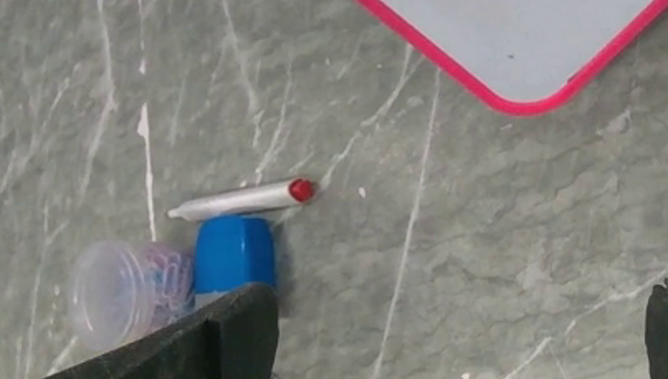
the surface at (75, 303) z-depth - 434 mm
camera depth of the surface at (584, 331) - 296 mm
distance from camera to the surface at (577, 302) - 298 mm
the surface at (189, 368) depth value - 111 mm
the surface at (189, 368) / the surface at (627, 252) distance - 226 mm
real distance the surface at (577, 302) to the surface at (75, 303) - 281 mm
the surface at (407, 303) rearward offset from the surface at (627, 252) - 69 mm
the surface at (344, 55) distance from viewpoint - 392 mm
